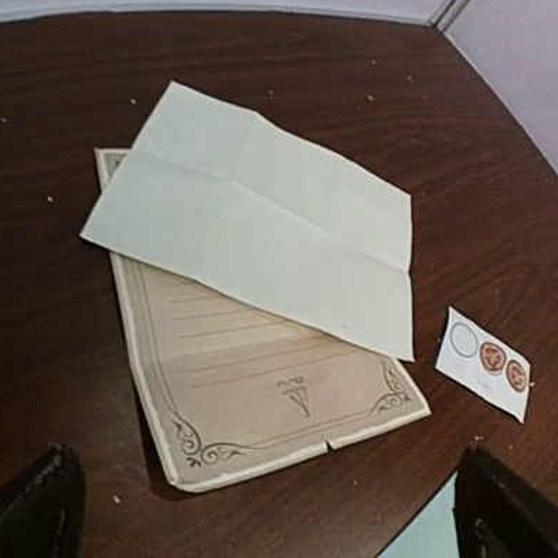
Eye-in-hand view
- How big is the sideways gap from the hand to the small white sticker strip at pixel (473, 359), and which way? Give it in mm.
- Right by 178mm
- Distance from the jaw tips to the small white sticker strip at pixel (473, 359) along the approach axis? Give it in mm.
- 240mm
